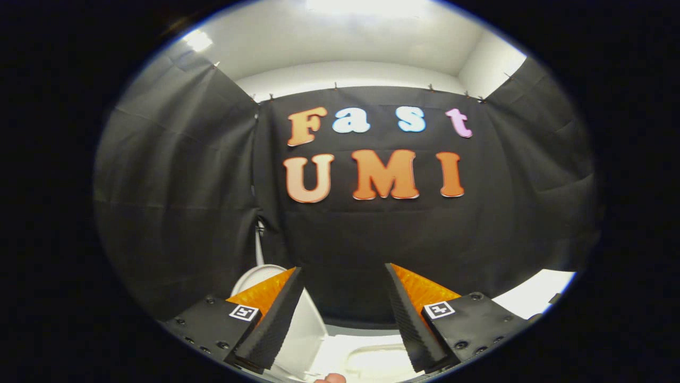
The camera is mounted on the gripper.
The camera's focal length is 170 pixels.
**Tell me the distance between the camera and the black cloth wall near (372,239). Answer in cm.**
96.5

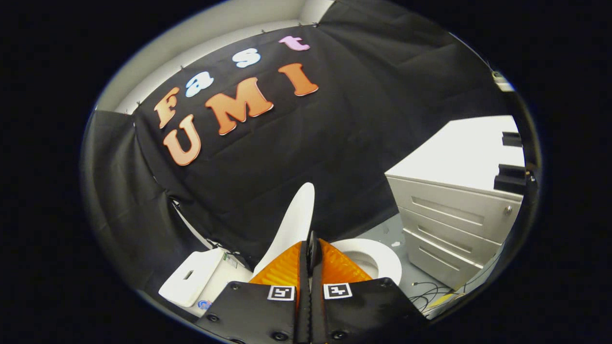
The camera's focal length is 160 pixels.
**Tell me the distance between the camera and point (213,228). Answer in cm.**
105.6

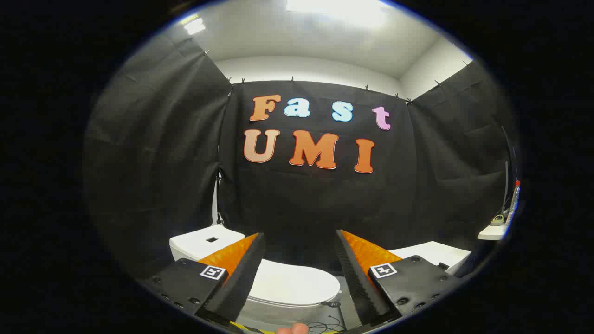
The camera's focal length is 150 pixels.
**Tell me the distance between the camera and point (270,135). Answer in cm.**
127.2

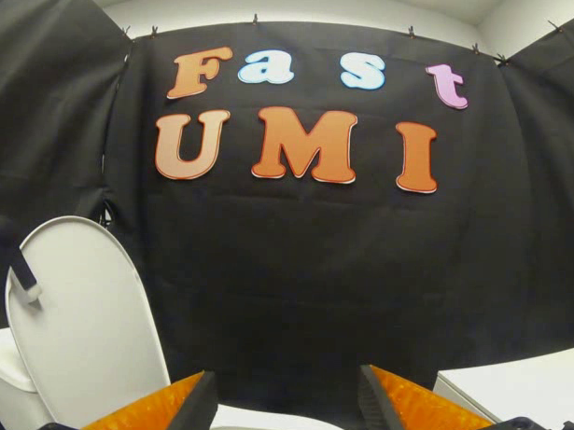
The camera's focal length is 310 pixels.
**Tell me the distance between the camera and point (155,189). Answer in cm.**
120.2

